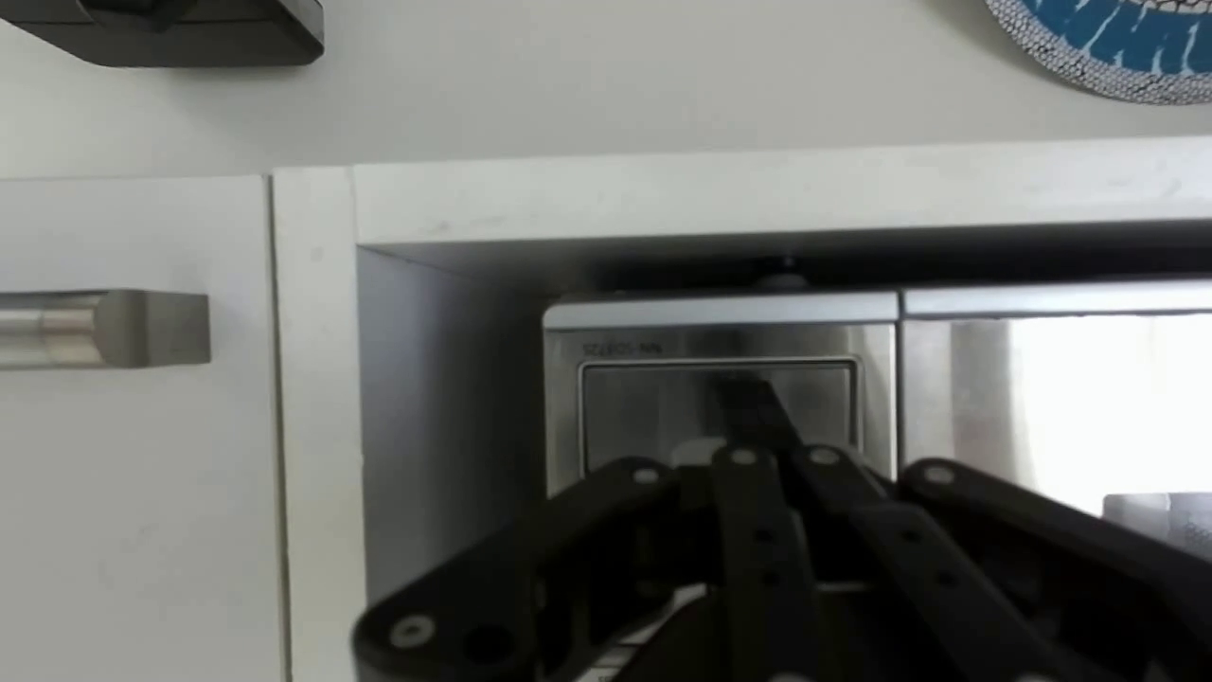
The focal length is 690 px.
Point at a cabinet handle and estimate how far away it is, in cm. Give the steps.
Pixel: (104, 328)
Endpoints: (104, 291), (105, 368)
Apparent size = √((105 − 104)² + (368 − 291)²) = 77 px
Physical size ≈ 1.5 cm
Depth = focal length × physical size / apparent size = 690 × 1.5 / 77 = 13.4 cm
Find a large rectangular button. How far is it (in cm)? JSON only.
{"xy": [626, 408], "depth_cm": 17.1}
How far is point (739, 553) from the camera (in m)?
0.093
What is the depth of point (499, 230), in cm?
16.0
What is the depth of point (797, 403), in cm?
17.0
